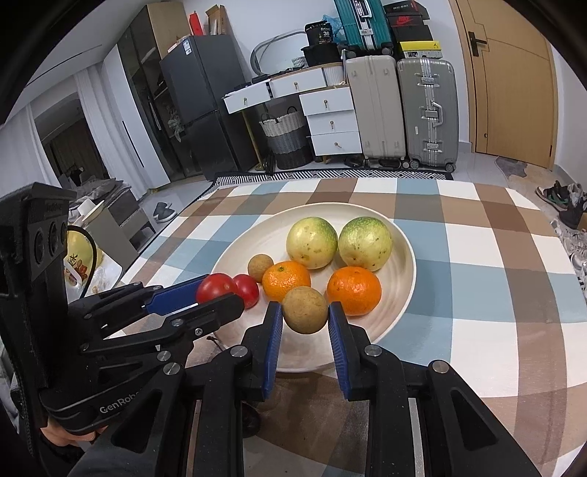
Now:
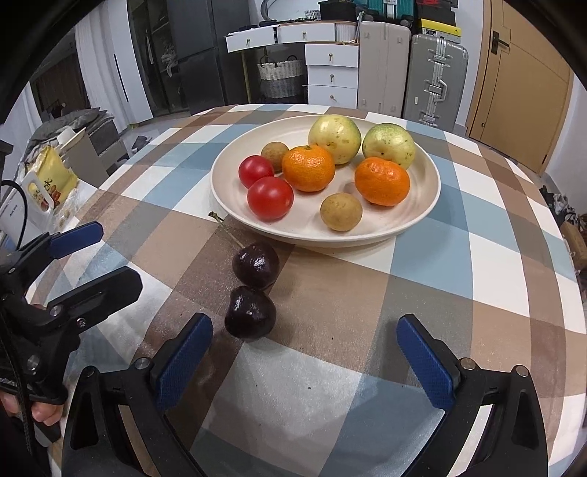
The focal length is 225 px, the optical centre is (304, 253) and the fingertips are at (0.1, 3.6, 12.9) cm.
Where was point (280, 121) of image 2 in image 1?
[268, 218]
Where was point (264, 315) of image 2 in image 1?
[255, 425]
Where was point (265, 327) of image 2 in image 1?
[256, 430]
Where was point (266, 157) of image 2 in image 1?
[251, 274]
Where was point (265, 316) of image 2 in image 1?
[256, 426]
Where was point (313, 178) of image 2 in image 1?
[289, 298]
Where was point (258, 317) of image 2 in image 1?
[251, 426]
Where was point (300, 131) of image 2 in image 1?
[286, 227]
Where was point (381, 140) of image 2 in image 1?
[351, 246]
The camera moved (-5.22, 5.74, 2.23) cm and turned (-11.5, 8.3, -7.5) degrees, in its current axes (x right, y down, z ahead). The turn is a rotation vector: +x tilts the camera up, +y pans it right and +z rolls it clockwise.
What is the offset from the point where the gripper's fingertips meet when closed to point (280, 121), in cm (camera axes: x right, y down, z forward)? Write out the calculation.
In image 1: (268, 218)
Lens distortion: significant, but it mostly cancels in the depth
Without the rotation = (268, 218) rotated by (11.5, -8.3, 7.5) degrees = (239, 160)
Shift in x = 239 - 280 = -41 px
Pixels from centre = 239 - 304 = -65 px
Depth = (focal length · move right - pixels from centre · move ahead) / shift = (225 · (-5.22) - (-65) · 2.23) / (-41) = (-1174.5 - (-144.95)) / (-41) = -1029.55 / (-41) = 25.1 cm
Right of the camera ≈ -3.0 cm
Down from the camera ≈ -16.9 cm
Offset = (right, down, depth) - fingertips = (-3.0, -16.9, 25.1) - (0.1, 3.6, 12.9) = (-3.1, -20.5, 12.2) cm
Would the fingertips close on that exact spot? no
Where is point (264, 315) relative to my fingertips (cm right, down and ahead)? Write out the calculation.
In image 1: (255, 425)
Lens distortion: too large to triangulate
Depth by eye ≈ 11.9 cm
Right of the camera = (x - centre x) · depth / focal length = (264 - 304) · 11.9 / 225 = -2.1 cm
Down from the camera = (y - centre y) · depth / focal length = (315 - 253) · 11.9 / 225 = 3.3 cm
Offset = (right, down, depth) - fingertips = (-2.1, 3.3, 11.9) - (0.1, 3.6, 12.9) = (-2.2, -0.3, -1.0) cm
Would the fingertips close on that exact spot? maybe
